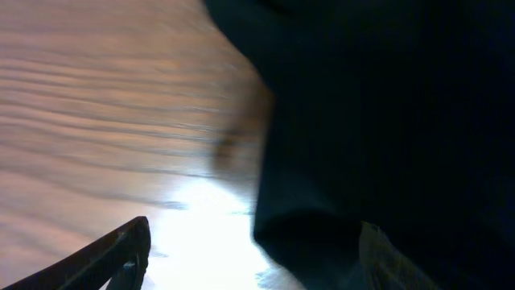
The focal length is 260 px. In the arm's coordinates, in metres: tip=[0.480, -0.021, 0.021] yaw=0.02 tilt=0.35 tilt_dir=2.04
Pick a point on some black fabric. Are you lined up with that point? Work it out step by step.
Black fabric: pixel (387, 72)
Going straight down, the gripper lands at: (265, 209)
Gap right in the picture ≈ 0.050 m
Gap up in the picture ≈ 0.063 m
Picture right, in the arm's axes = (cos(yaw), sin(yaw)) = (cos(0.02), sin(0.02)) = (1.000, 0.020)
Picture up, in the arm's axes = (-sin(yaw), cos(yaw)) = (-0.020, 1.000)
Move = gap right × picture right + gap up × picture up = 0.050 × (1.000, 0.020) + 0.063 × (-0.020, 1.000) = (0.049, 0.064) m
Goal = tip + move = (0.480, -0.021) + (0.049, 0.064) = (0.529, 0.043) m
Length of the move = √(0.049² + 0.064²) = 0.081 m
Lined up (within 0.02 m)? 0.081 ≥ 0.02, so no
